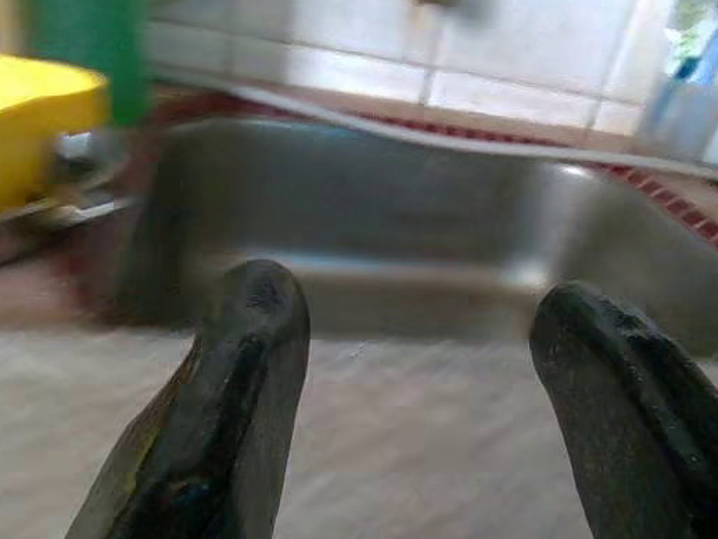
- distance from camera to the point at (35, 466)? Don't use digits.
- Thirteen centimetres.
- Tell me whether the point at (606, 493) is closer to the camera than the point at (466, 295).
- Yes.
- What is the range offset of the point at (355, 144) behind the point at (623, 360)? Don't use digits.
- Forty-one centimetres.
- Estimate how far from the lens the point at (232, 124) is. Don't use digits.
- Forty-five centimetres.
- How far off is the point at (546, 387) from whoever took this picture? Don't use digits.
- Ten centimetres.
- distance from the point at (546, 387) to the point at (35, 466)? Don't use digits.
- Eleven centimetres.
